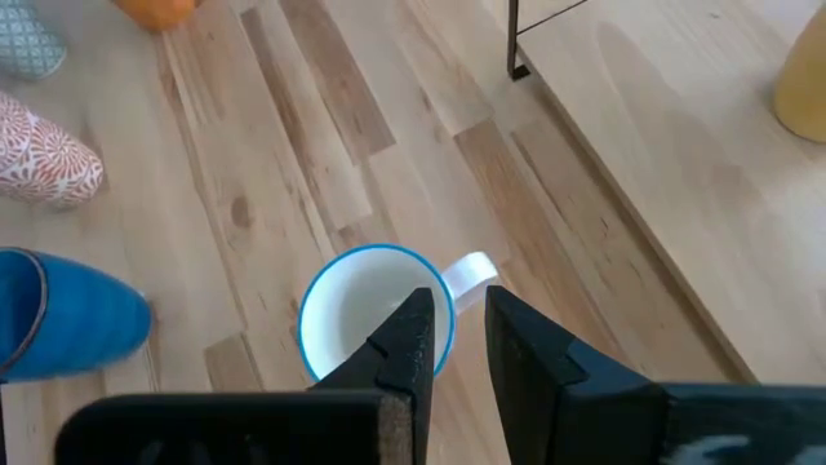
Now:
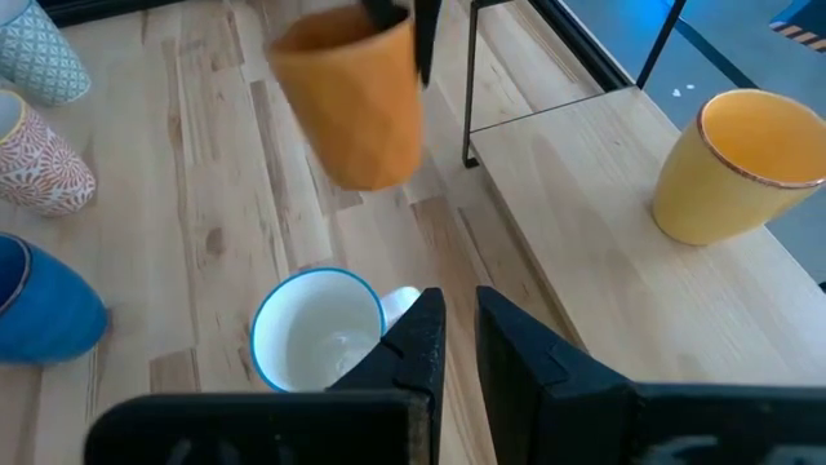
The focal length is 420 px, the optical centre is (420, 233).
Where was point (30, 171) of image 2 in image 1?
[24, 166]
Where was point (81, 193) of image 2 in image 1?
[89, 177]
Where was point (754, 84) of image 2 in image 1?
out of view
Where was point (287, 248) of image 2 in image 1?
[320, 209]
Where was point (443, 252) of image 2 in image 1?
[499, 189]
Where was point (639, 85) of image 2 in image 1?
out of view
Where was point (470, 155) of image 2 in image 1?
[518, 63]
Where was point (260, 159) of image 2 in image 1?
[270, 107]
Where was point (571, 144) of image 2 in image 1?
[650, 27]
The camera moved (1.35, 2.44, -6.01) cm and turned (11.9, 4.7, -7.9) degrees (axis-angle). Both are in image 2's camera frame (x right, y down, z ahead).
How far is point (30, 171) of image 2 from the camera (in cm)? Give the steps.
In image 1: (24, 166)
Lens distortion: small
Without the rotation = (24, 166) rotated by (-11.9, -4.7, 7.9) degrees = (-27, 192)
Disparity in x = -27 − 30 = -57 px
Pixels from centre = -27 − 420 = -447 px
Depth = (focal length × move right − pixels from centre × move ahead) ÷ disparity = (420 × 1.35 − (-447) × (-6.01)) ÷ (-57) = (567 − 2686.47) ÷ (-57) = -2119.47 ÷ (-57) = 37.2 cm
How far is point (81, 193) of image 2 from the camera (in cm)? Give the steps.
In image 1: (89, 177)
Lens distortion: small
Without the rotation = (89, 177) rotated by (-11.9, -4.7, 7.9) degrees = (42, 214)
Disparity in x = 42 − 81 = -39 px
Pixels from centre = 42 − 420 = -378 px
Depth = (focal length × move right − pixels from centre × move ahead) ÷ disparity = (420 × 1.35 − (-378) × (-6.01)) ÷ (-39) = (567 − 2271.78) ÷ (-39) = -1704.78 ÷ (-39) = 43.7 cm
